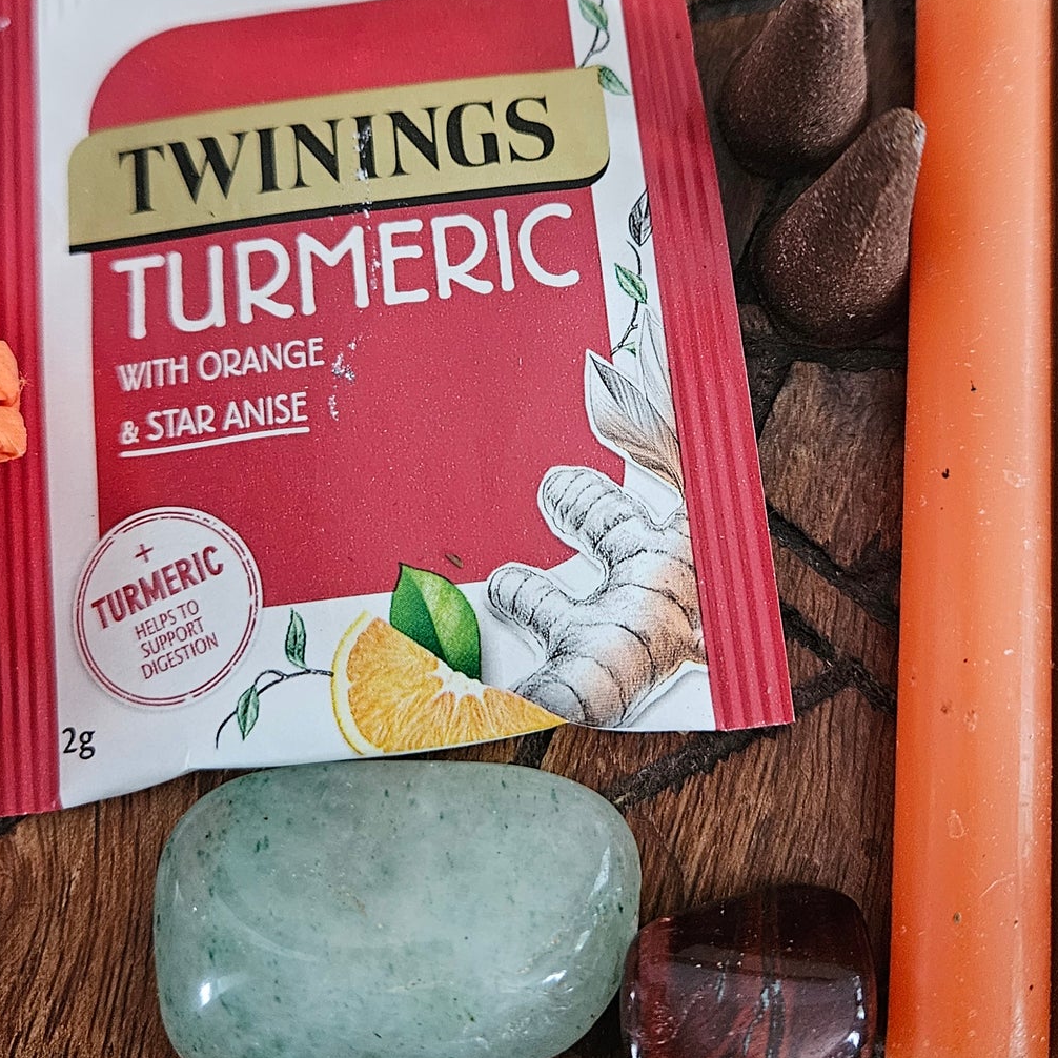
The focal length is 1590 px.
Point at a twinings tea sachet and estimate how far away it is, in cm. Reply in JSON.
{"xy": [363, 342], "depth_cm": 14.0}
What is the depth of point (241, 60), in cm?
14.5
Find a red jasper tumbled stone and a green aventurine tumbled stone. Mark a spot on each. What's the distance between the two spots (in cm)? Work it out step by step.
Red jasper tumbled stone: pixel (739, 1050), depth: about 12.3 cm
Green aventurine tumbled stone: pixel (391, 923), depth: about 12.5 cm
Difference in the image plane: about 2.9 cm
Depth difference = 12.5 - 12.3 = 0.2 cm
Straight-line distance = sqrt(difference in the image plane^2 + depth difference^2) = sqrt(2.9^2 + 0.2^2) = 2.9 cm
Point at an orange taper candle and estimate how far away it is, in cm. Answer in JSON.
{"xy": [977, 533], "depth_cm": 12.9}
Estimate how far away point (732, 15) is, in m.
0.15
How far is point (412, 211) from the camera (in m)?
0.14
